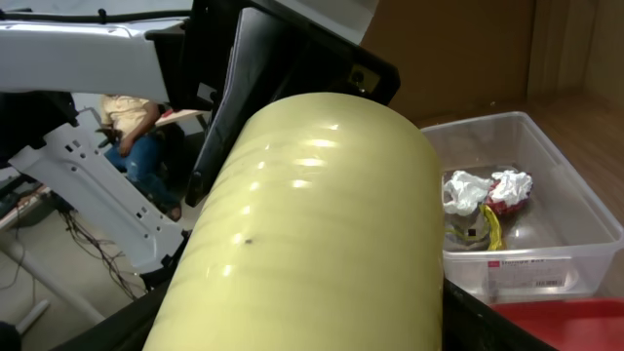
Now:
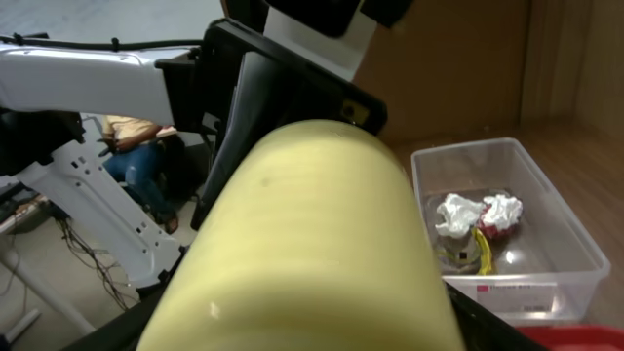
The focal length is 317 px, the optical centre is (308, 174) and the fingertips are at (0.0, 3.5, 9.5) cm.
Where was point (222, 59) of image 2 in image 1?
[217, 20]
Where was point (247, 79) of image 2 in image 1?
[245, 37]
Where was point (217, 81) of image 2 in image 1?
[212, 45]
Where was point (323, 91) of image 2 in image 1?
[332, 51]
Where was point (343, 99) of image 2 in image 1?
[352, 64]
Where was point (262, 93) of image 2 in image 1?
[263, 52]
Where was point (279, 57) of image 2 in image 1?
[280, 13]
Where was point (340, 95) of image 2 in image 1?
[349, 58]
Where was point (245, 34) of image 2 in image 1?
out of view
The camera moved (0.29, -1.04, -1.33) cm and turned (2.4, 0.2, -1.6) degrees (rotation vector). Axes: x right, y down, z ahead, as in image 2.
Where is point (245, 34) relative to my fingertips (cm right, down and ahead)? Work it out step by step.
Same point in image 1: out of view, so can't triangulate
Estimated depth: about 15.0 cm
Right of the camera = (x - centre x) * depth / focal length = (245 - 308) * 15.0 / 317 = -3.0 cm
Down from the camera = (y - centre y) * depth / focal length = (34 - 174) * 15.0 / 317 = -6.6 cm
Offset = (right, down, depth) - fingertips = (-3.0, -6.6, 15.0) - (0.0, 3.5, 9.5) = (-3.0, -10.1, 5.5) cm
If I closed now, would that point be between the fingertips? no
